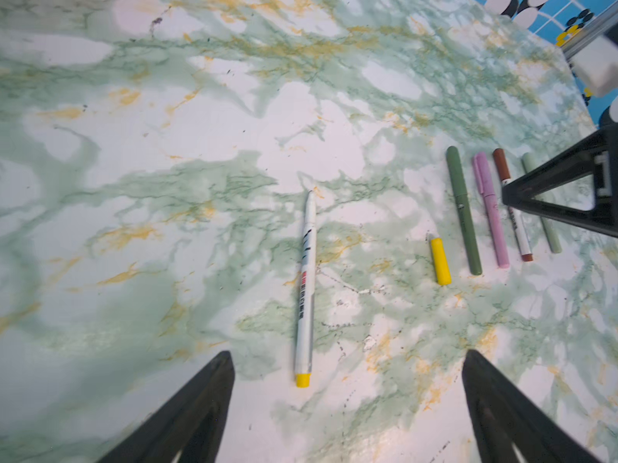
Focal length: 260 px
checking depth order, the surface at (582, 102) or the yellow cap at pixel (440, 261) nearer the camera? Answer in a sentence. From the camera's viewpoint, the closer of the surface at (582, 102) and the yellow cap at pixel (440, 261) is the yellow cap at pixel (440, 261).
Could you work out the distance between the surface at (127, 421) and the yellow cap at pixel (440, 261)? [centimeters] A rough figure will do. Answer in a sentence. The surface at (127, 421) and the yellow cap at pixel (440, 261) sit about 24 cm from each other.
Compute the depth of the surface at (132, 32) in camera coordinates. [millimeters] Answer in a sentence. Seen from the camera, the surface at (132, 32) lies at a depth of 207 mm.
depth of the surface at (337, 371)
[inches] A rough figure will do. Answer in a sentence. Looking through the camera, the surface at (337, 371) is about 7 in away.
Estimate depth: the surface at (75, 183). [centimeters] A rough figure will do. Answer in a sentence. The distance between the lens and the surface at (75, 183) is 17 cm.
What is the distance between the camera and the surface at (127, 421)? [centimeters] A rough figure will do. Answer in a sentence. The surface at (127, 421) has a depth from the camera of 16 cm.
